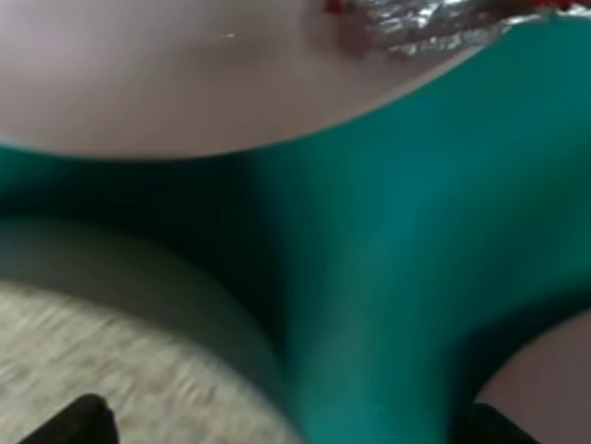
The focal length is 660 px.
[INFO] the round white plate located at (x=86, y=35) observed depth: 11.6 centimeters
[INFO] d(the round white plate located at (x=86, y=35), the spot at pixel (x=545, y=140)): 9.2 centimeters
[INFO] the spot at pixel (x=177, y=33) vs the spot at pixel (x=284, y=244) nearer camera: the spot at pixel (x=177, y=33)
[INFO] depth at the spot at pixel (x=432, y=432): 16.4 centimeters
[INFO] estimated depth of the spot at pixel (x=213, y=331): 12.6 centimeters
